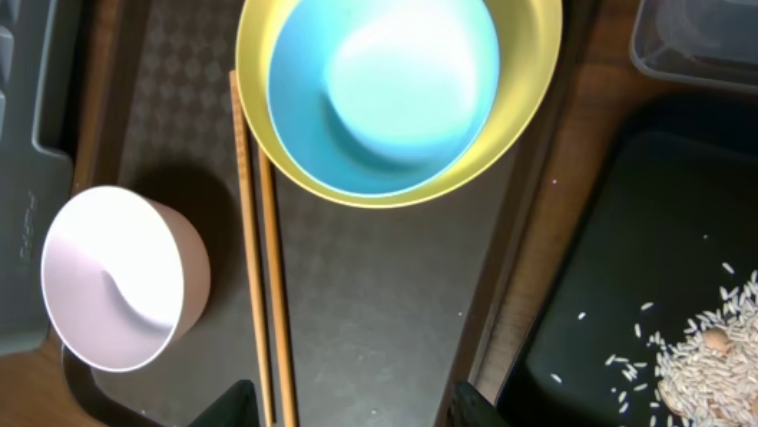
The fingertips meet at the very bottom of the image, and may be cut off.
Is the black tray at column 705, row 174 positioned to the left or right of the gripper in this frame?
Right.
Relative to the gripper's current aim, how far over and up or down is the light-blue bowl at column 384, row 73?
2.1 centimetres right, 5.2 centimetres up.
what's the forward distance to the white bowl at column 126, row 271 from the fingertips along the tool axis
23.5 centimetres.
Camera distance of the black tray at column 705, row 174?
22.7 centimetres.
Tell me how much farther the gripper must advance to line up with the light-blue bowl at column 384, row 73.
22.0 centimetres.
Which way is the white bowl at column 126, row 271, left or right of the gripper jaws?
Left.
